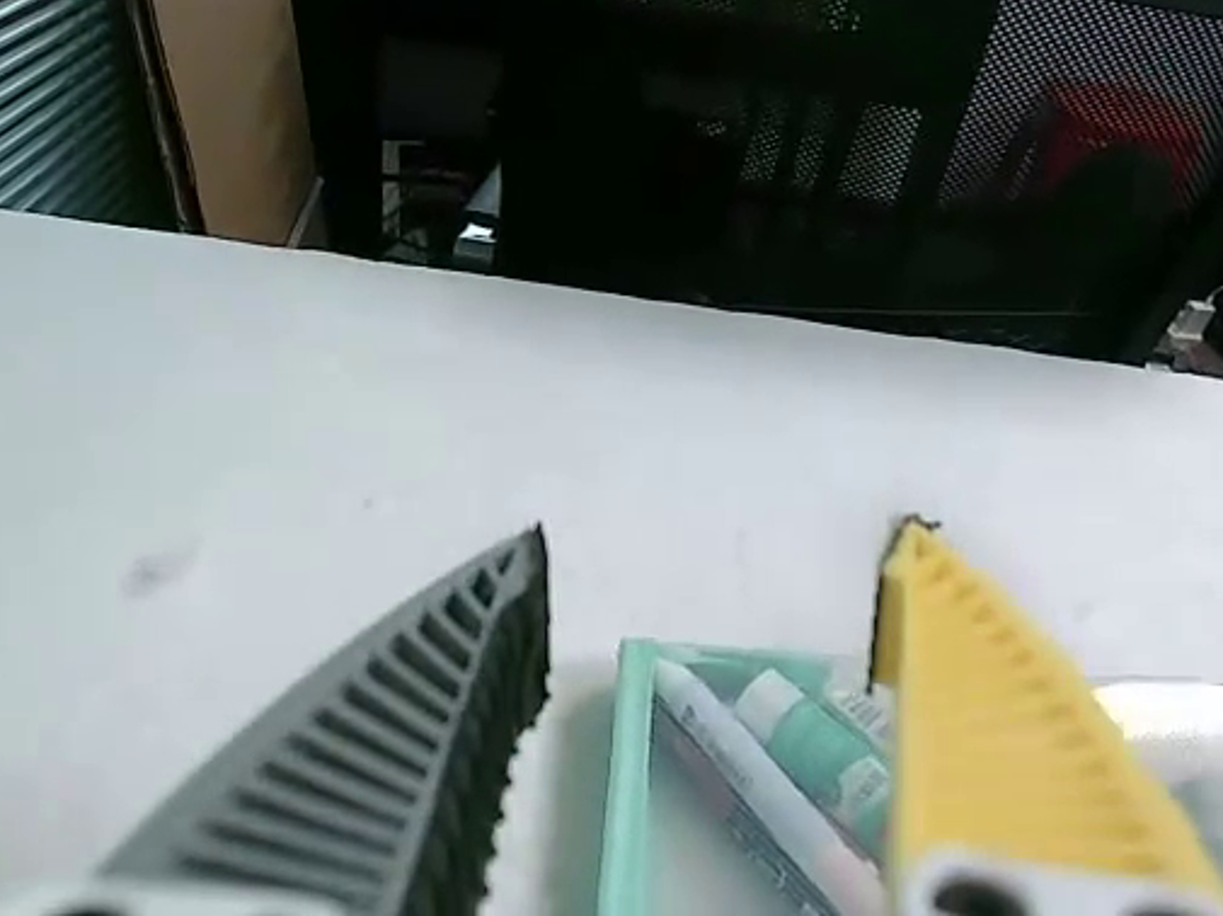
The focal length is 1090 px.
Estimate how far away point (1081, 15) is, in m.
0.537
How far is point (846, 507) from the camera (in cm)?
40.7
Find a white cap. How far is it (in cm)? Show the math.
Pixel: (768, 696)
Endpoints: (746, 728), (786, 679)
Size in pixels = sqrt((786 - 746)^2 + (728 - 679)^2) = 63 px
Real size: about 1.7 cm
Distance from the camera = focal length * real size / size in pixels = 1090 * 1.7 / 63 = 29.4 cm
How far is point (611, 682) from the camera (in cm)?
32.4
